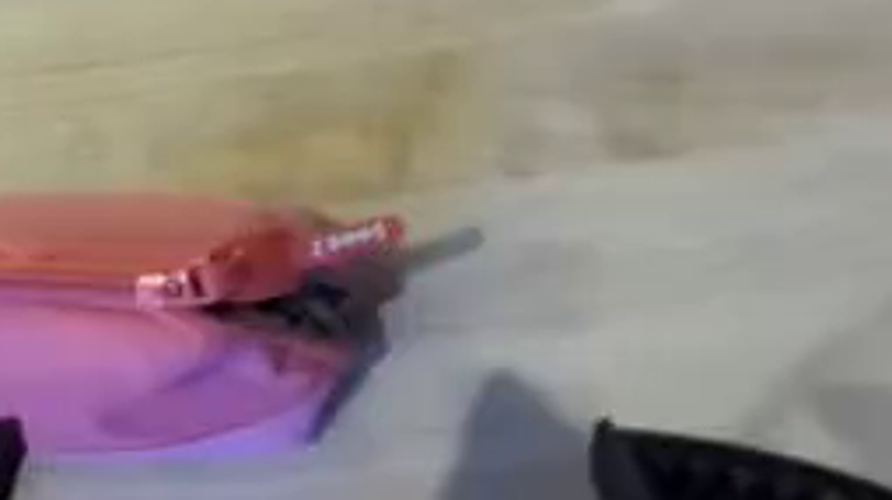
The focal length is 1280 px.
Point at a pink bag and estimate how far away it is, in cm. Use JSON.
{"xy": [152, 323], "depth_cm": 35.3}
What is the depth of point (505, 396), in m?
0.395
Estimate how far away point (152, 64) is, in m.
0.451
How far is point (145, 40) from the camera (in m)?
0.453
